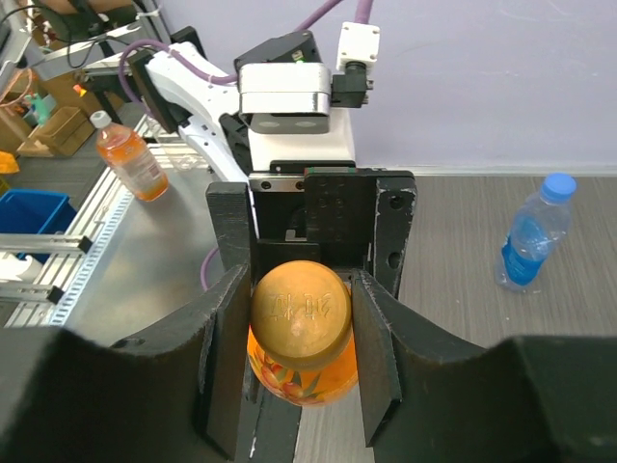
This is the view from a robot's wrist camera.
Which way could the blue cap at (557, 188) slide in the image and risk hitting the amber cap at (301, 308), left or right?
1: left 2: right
1: left
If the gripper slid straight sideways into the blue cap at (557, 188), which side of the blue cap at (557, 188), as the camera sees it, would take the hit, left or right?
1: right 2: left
2: left
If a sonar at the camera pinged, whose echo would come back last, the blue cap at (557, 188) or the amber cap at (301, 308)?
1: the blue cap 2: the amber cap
1: the blue cap
